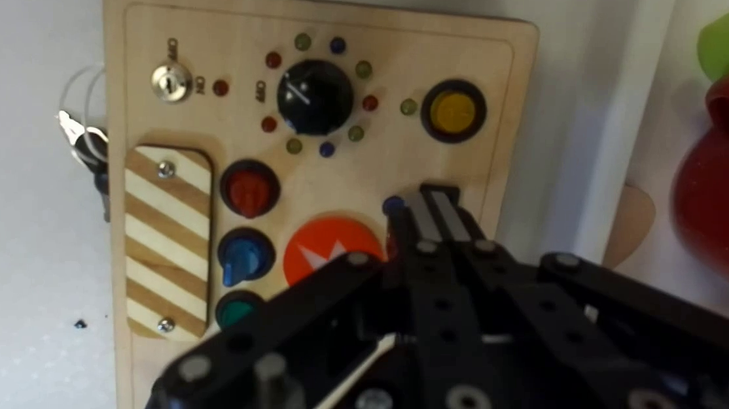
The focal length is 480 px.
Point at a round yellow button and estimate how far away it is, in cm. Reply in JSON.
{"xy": [454, 112], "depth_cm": 16.9}
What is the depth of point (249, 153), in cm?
17.8
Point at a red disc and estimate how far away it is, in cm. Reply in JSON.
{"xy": [328, 245], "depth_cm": 18.6}
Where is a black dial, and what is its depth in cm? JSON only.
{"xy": [314, 97], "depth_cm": 16.2}
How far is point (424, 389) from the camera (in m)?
0.075
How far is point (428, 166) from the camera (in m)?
0.177
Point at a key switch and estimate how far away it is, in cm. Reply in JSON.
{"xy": [171, 82], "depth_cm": 16.9}
